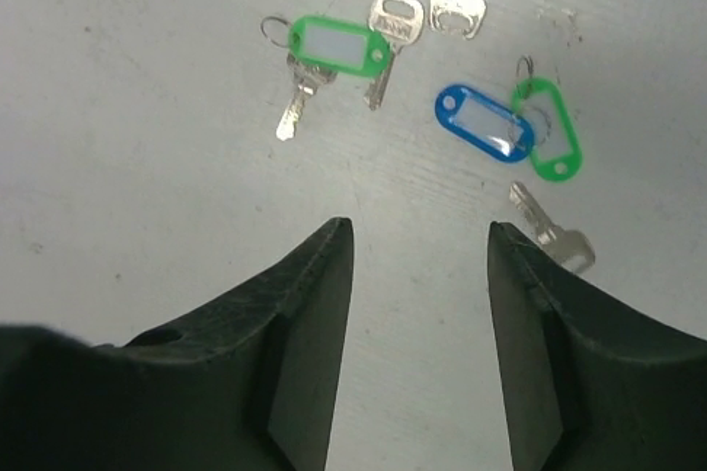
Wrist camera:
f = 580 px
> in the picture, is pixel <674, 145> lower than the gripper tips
No.
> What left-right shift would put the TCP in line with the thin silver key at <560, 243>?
Seen from the wrist camera, the thin silver key at <560, 243> is offset from the fingertips by 64 mm right.
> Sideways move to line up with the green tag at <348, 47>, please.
The side-to-side move that centers the gripper on the green tag at <348, 47> is 35 mm left.
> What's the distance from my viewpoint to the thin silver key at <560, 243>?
The thin silver key at <560, 243> is at a depth of 268 mm.
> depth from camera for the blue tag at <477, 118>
The camera's distance to the blue tag at <477, 118> comes out to 260 mm.
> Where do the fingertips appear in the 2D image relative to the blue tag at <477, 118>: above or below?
The fingertips appear below the blue tag at <477, 118> in the 2D image.
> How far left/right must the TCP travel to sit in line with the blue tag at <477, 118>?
Taken left-right from the claw, the blue tag at <477, 118> is located 24 mm right.
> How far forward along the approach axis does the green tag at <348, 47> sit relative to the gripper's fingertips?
Counting only the direction the gripper points, the green tag at <348, 47> is ahead of the jaw tips by 129 mm.
